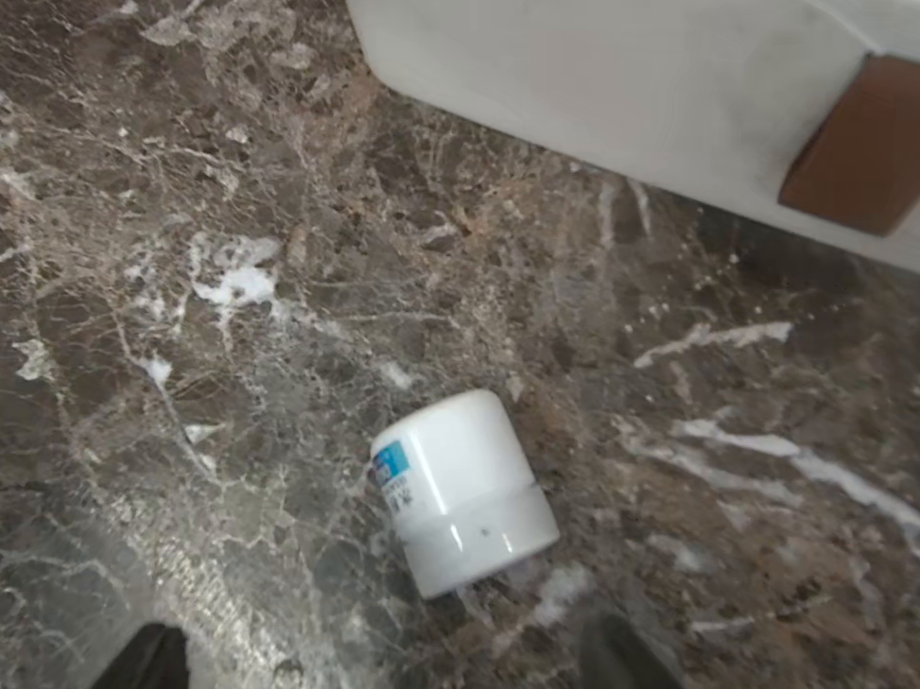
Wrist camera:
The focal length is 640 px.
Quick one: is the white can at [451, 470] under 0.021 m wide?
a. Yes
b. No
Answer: b
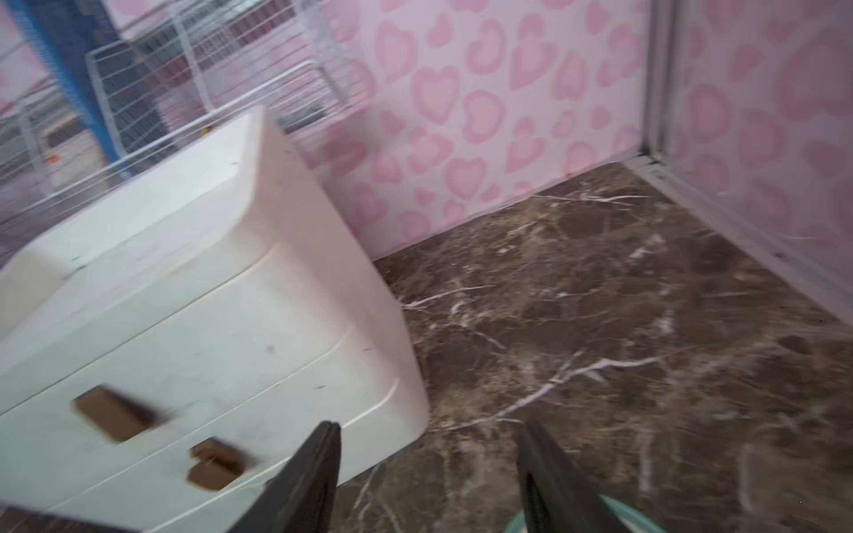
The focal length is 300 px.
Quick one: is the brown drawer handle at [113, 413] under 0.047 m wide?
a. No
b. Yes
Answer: b
